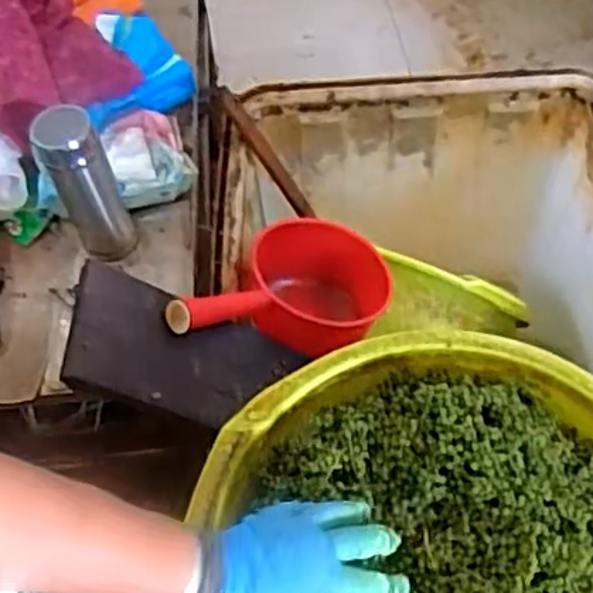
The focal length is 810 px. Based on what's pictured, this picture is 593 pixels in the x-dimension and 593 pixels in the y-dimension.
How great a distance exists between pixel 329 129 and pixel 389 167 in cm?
13.2

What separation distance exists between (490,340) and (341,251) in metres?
0.336

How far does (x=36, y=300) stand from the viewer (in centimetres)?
99.9

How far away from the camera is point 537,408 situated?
720 mm

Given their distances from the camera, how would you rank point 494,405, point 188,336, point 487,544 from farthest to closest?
point 188,336
point 494,405
point 487,544

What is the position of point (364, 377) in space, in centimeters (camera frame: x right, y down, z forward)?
(6.3, 7.5, 74.7)

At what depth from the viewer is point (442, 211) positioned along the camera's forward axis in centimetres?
137.1

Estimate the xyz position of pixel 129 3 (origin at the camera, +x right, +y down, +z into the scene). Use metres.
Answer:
(-0.252, -0.440, 1.248)

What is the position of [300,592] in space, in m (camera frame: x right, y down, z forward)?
(0.003, 0.201, 0.545)

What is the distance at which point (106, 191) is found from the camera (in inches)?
38.17

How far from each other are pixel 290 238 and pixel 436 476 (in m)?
0.461

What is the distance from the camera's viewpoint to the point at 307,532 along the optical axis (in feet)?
1.888

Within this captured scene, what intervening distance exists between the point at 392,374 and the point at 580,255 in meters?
0.571

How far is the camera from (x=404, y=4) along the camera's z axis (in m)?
1.900

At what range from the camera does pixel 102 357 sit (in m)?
0.786

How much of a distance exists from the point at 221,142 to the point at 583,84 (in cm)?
51.4

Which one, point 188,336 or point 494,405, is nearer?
point 494,405

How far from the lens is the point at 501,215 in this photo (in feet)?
4.333

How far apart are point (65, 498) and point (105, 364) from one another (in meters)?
0.323

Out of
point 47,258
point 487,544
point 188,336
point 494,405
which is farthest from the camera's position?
point 47,258

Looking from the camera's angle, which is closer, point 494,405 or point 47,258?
point 494,405

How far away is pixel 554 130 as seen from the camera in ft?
4.027

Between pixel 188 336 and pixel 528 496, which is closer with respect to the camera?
pixel 528 496
